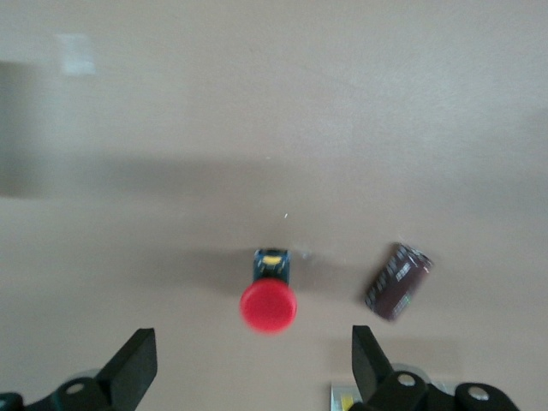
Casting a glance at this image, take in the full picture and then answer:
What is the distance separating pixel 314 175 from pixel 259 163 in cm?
4.7

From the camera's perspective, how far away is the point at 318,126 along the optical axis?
10.70 inches

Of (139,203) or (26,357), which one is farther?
(26,357)

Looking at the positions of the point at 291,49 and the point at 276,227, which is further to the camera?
the point at 276,227

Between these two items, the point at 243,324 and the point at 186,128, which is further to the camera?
the point at 243,324

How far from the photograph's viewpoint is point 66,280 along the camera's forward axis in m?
0.306

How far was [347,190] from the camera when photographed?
0.928 ft

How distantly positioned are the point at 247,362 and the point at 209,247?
12.2cm

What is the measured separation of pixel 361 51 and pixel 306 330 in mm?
248

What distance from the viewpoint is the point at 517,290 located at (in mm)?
300

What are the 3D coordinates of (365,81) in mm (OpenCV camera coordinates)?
(71, -102, 264)

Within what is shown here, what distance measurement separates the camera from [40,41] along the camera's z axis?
0.262m

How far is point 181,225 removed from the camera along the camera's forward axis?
0.292 metres

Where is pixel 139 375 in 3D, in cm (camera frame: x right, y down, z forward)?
(-5.5, 6.7, 13.2)

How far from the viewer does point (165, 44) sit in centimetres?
26.1

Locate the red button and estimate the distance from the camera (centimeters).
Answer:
[267,305], 22.7 centimeters

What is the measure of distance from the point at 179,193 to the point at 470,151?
24.8 cm

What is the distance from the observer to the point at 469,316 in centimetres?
30.6
